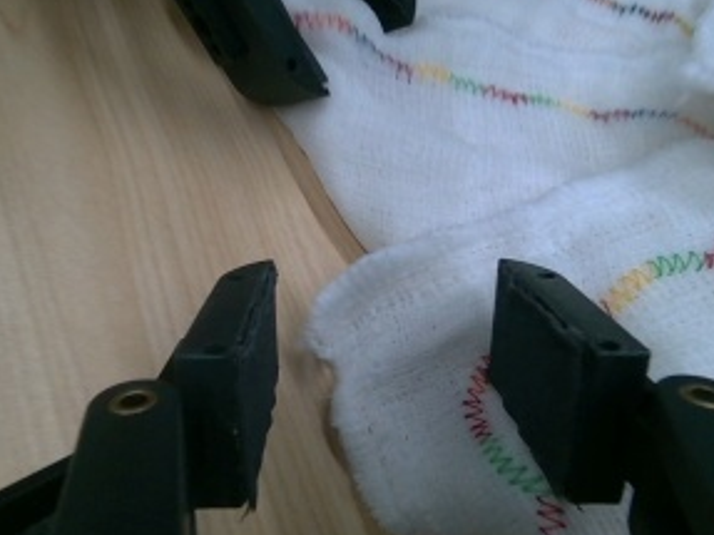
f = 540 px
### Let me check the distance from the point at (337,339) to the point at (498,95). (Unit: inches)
roughly 3.4 in

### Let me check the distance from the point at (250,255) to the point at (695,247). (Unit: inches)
roughly 3.8 in

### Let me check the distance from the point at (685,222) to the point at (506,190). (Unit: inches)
roughly 1.5 in

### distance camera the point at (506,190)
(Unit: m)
0.122 m, roughly.

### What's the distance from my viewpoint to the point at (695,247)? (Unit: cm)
The point at (695,247) sits about 11.2 cm away.

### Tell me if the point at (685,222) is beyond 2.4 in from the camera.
yes

